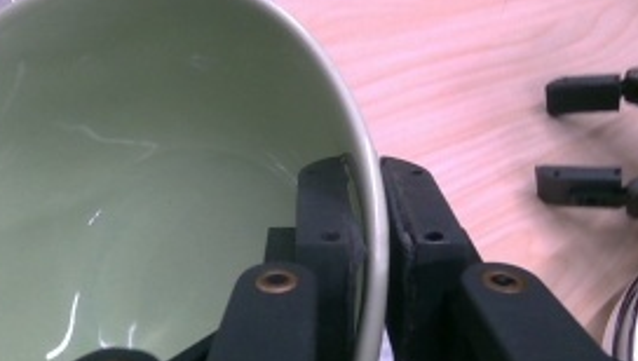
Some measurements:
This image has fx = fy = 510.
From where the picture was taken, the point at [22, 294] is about 15 centimetres away.
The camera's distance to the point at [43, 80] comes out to 14 centimetres.
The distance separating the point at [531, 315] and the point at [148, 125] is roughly 13 centimetres.
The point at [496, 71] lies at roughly 32 centimetres from the camera.
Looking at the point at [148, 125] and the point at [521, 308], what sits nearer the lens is the point at [521, 308].
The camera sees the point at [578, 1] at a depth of 40 centimetres.
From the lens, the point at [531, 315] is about 6 centimetres away.
